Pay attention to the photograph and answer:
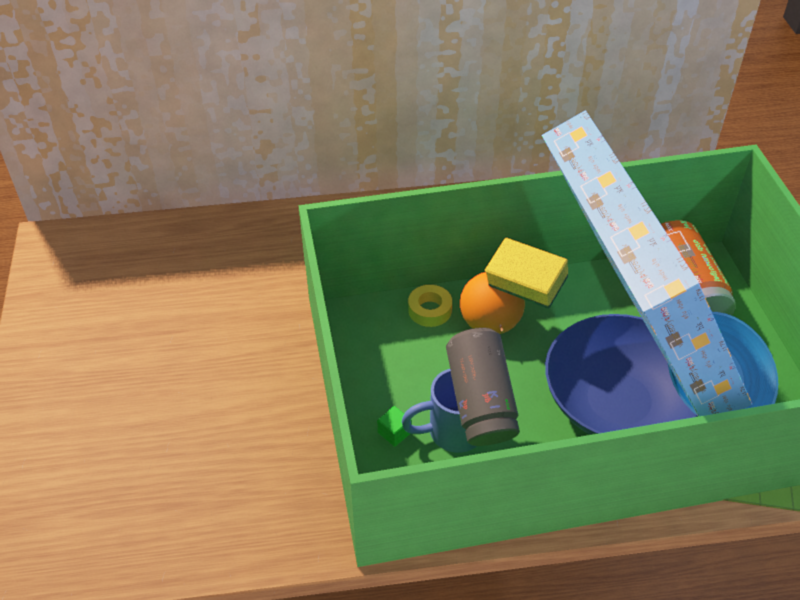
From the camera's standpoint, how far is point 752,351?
1.15 meters

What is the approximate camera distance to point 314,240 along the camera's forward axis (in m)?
1.22

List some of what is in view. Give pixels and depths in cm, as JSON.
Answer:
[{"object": "box", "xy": [649, 268], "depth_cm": 90.4}]

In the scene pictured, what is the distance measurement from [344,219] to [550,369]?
31.4 centimetres

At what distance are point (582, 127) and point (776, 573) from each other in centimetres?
128.7

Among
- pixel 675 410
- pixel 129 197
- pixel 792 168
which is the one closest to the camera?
pixel 675 410

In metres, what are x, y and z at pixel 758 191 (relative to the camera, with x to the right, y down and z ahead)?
(0.466, -0.141, 1.254)

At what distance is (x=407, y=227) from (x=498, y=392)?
0.969 feet

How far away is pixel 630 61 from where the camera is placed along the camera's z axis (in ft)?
4.68

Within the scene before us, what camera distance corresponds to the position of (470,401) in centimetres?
103.1

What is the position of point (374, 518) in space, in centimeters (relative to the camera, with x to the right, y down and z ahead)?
(-2.6, 22.1, 97.4)

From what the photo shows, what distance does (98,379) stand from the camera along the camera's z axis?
121.7 cm

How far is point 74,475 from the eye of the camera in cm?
112.2

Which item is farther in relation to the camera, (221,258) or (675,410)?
(221,258)

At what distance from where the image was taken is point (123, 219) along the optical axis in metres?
1.42

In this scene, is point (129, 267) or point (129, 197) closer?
point (129, 267)

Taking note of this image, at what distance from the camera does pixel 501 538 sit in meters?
1.06

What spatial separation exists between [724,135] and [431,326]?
195.6cm
